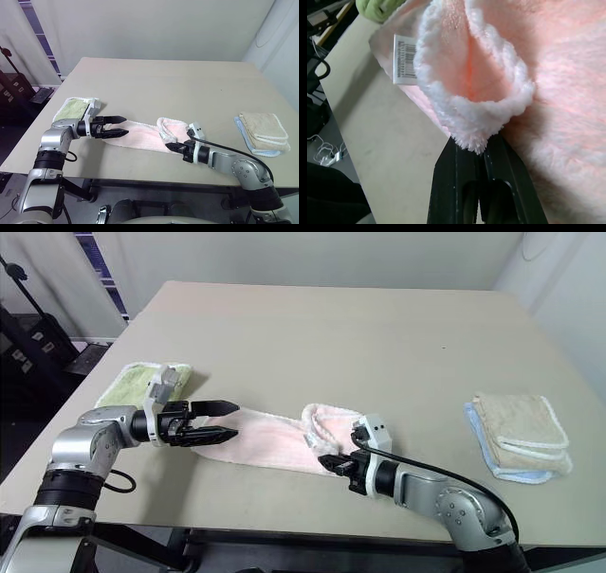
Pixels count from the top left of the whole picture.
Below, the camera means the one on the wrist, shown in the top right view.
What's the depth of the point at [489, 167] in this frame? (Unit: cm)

6.1 centimetres

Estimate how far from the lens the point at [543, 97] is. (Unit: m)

0.077 metres

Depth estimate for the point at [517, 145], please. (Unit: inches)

3.0 inches

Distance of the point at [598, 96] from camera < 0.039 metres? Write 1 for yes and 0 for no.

0

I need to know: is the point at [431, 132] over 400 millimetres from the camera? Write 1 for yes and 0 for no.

0

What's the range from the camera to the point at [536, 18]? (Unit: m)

0.093 metres

